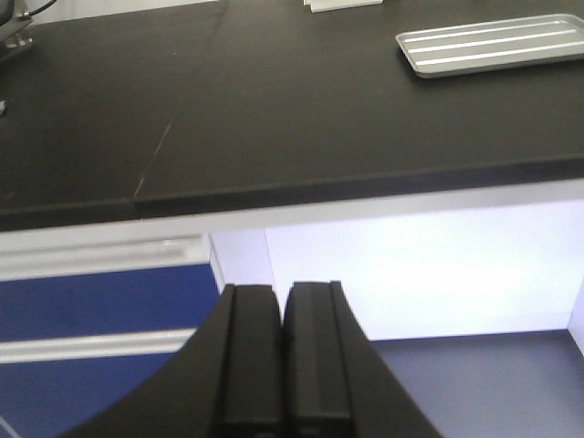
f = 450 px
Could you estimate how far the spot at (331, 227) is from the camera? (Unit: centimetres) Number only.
91.8
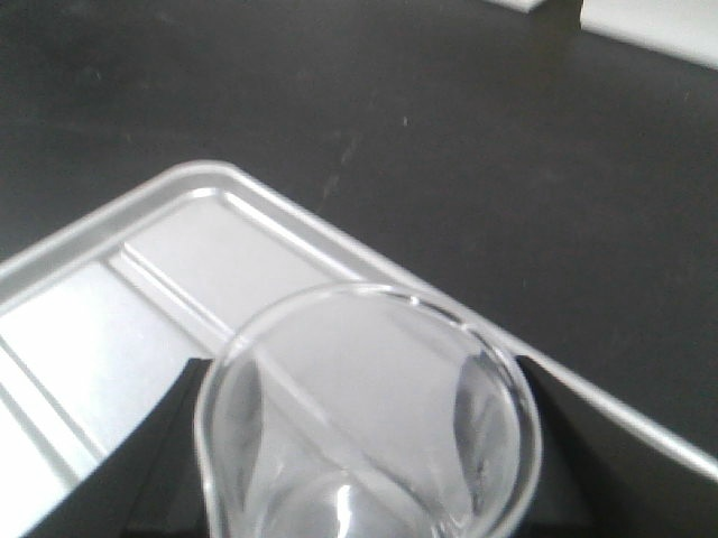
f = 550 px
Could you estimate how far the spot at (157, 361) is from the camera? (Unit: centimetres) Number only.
15.5
